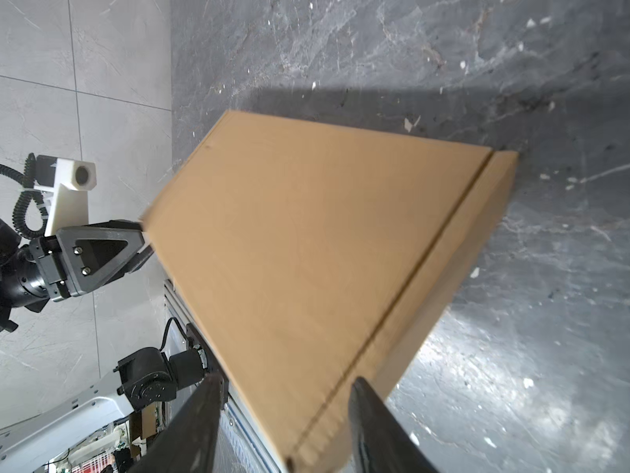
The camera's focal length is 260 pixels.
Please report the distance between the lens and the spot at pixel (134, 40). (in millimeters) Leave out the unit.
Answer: 553
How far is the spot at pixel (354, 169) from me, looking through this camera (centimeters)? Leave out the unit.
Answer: 19.2
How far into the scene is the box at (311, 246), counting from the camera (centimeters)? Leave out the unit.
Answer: 17.4
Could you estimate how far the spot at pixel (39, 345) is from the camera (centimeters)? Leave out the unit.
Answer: 54.9
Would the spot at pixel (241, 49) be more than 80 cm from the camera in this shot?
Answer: No.
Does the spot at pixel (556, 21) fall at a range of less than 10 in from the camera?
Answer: Yes.
